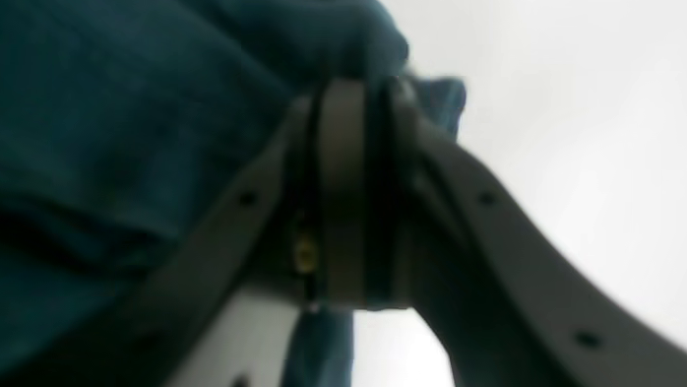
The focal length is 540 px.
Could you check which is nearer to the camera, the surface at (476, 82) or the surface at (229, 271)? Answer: The surface at (229, 271)
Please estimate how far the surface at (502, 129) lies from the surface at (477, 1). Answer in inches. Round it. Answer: ~2 in
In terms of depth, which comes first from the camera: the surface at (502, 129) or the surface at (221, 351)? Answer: The surface at (221, 351)
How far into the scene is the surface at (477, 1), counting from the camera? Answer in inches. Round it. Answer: ~8 in
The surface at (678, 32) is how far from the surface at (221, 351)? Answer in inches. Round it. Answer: ~10 in
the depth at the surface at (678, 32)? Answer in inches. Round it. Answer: ~9 in
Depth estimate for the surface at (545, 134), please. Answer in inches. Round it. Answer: ~9 in
